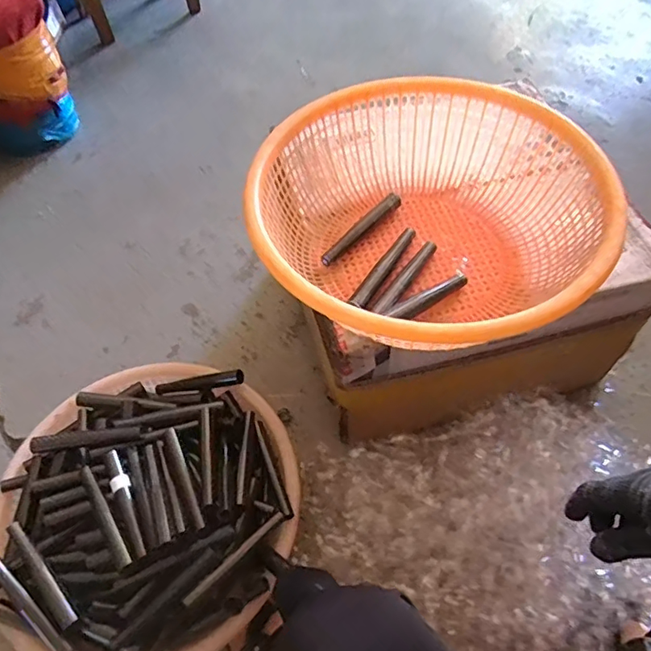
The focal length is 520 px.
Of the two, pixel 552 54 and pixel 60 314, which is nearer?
pixel 60 314

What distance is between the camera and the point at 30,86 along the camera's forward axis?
1.158 metres

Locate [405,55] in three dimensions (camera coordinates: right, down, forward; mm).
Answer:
(230, -776, 1501)

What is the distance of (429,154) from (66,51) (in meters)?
1.307

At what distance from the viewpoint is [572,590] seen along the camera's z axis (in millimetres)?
668

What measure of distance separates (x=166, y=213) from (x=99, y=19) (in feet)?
2.363

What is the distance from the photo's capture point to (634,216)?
2.306ft

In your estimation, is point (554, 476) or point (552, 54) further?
point (552, 54)

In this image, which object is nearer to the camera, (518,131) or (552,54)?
(518,131)

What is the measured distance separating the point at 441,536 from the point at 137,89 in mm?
1281

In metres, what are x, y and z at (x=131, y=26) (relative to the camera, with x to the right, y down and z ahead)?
(-0.570, -0.878, 1.538)

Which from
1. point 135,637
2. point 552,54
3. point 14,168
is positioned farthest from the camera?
point 552,54

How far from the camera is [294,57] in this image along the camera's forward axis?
1.445 meters

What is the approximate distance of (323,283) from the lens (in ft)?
2.173

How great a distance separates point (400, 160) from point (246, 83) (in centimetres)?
80.3

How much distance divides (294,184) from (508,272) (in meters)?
0.304

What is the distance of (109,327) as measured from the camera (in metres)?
1.003

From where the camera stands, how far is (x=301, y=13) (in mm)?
1533

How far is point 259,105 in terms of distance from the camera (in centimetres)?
136.3

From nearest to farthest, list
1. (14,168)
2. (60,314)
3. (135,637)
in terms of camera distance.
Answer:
(135,637) → (60,314) → (14,168)

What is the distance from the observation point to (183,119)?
1.311 m

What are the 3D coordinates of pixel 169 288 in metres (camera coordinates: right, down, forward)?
(-0.313, -0.074, 1.050)

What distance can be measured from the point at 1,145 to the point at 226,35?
0.676 m
